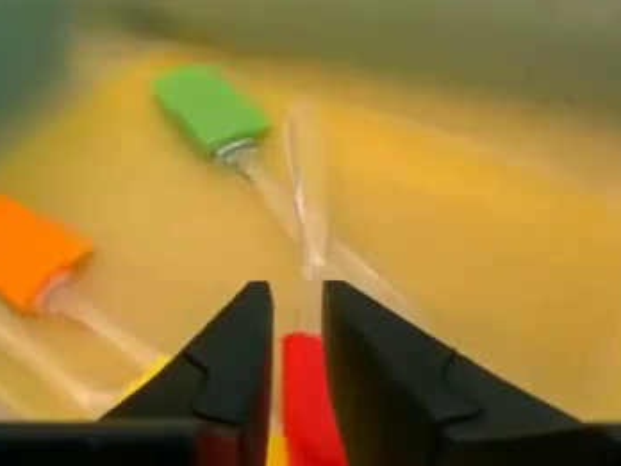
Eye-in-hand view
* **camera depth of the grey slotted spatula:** Not in this picture.
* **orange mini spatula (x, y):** 8,245
